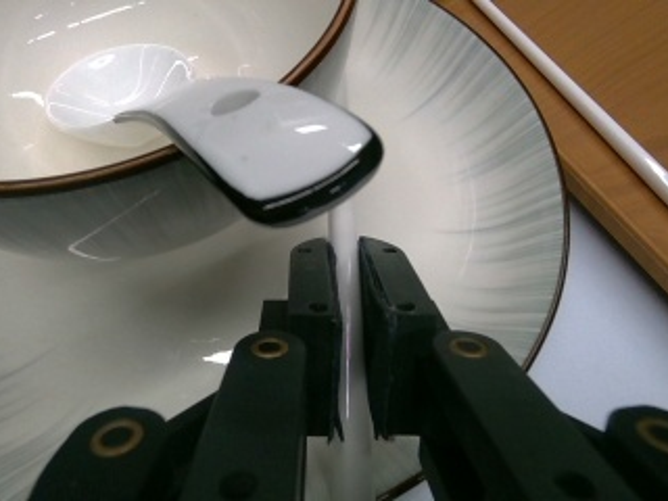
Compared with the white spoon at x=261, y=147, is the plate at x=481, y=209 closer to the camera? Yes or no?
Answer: no
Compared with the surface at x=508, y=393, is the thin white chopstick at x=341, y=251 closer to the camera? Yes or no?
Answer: no
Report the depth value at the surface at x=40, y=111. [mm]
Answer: 116 mm
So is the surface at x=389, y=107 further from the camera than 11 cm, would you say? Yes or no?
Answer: yes
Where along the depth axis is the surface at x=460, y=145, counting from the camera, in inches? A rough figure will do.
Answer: 6 in
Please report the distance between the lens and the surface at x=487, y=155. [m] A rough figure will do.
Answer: 0.14 m
